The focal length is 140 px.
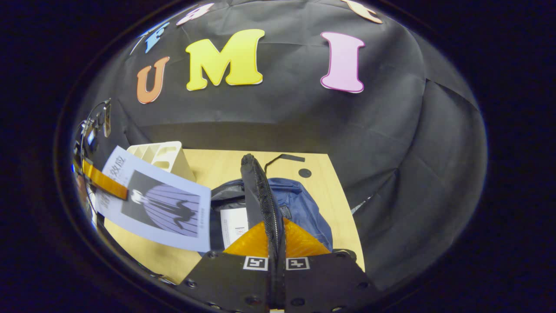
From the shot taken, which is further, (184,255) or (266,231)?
(184,255)

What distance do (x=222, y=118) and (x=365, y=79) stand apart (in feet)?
2.027

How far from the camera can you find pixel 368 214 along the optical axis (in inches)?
30.45

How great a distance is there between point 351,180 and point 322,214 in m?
0.416

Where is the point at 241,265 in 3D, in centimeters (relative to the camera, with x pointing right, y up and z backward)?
(-1.9, -6.0, -6.1)

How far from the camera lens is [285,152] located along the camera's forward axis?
0.697 m

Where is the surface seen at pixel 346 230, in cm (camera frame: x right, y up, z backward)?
(22.6, -21.6, -37.7)

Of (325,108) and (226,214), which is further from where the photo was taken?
(325,108)

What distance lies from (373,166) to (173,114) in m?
1.090

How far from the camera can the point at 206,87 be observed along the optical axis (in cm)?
46.8

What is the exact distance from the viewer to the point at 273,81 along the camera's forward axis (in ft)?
1.428

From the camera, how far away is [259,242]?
9.3cm

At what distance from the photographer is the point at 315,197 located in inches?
19.18

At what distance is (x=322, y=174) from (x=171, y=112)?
2.714ft

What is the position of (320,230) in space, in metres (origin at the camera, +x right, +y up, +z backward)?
(0.124, -0.186, -0.345)

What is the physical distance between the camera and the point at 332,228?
1.269 ft

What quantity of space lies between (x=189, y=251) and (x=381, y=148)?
904mm

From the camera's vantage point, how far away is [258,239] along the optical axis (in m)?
0.098

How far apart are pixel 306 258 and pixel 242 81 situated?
1.984 feet

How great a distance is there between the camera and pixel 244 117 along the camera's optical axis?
21.74 inches

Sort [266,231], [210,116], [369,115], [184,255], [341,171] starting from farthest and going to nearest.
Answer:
[341,171]
[210,116]
[369,115]
[184,255]
[266,231]

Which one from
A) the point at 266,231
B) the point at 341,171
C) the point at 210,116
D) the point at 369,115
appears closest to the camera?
the point at 266,231

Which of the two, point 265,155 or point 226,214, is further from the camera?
point 265,155
